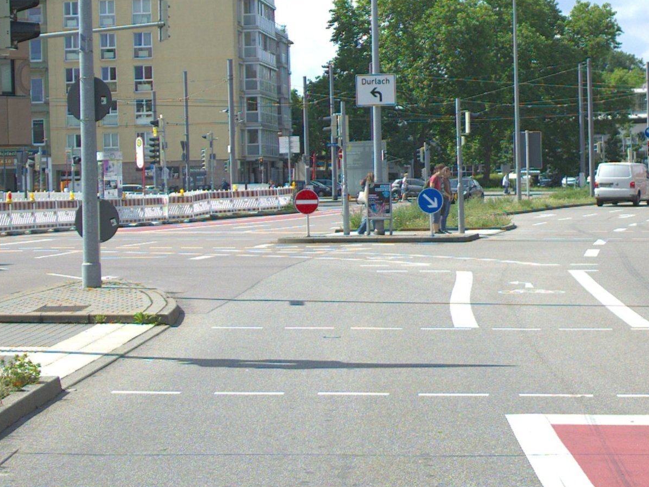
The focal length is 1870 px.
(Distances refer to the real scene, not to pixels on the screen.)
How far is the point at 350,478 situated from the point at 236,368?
222 inches

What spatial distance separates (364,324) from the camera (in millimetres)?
19692

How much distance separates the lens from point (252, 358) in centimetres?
1602

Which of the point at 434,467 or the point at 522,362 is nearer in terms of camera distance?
the point at 434,467

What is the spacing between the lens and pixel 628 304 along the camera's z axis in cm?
2269

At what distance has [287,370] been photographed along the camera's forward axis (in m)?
15.1

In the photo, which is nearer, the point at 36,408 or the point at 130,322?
the point at 36,408

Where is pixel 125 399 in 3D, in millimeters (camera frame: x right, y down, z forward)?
(-1371, 1073, 12927)

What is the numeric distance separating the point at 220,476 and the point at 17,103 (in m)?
60.4

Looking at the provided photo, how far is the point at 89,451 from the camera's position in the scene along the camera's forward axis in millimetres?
10456

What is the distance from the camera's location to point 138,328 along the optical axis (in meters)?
18.8

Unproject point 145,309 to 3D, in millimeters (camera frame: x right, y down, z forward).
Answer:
(-1898, 694, 19850)

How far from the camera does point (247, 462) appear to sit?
32.8 ft

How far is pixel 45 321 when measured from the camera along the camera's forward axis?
19.3 metres

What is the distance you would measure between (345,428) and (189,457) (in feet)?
4.70

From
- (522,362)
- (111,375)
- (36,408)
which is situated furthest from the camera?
(522,362)

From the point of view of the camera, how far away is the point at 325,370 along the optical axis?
1494cm

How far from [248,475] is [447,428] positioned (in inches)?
82.5

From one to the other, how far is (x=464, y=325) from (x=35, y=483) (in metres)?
10.4

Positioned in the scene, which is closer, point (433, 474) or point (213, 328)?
point (433, 474)

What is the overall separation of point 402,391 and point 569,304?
9649 mm

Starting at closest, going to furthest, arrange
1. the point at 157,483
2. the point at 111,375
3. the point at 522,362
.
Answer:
the point at 157,483, the point at 111,375, the point at 522,362

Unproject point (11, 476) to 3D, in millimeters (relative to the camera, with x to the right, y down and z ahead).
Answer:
(-1599, 1185, 9582)
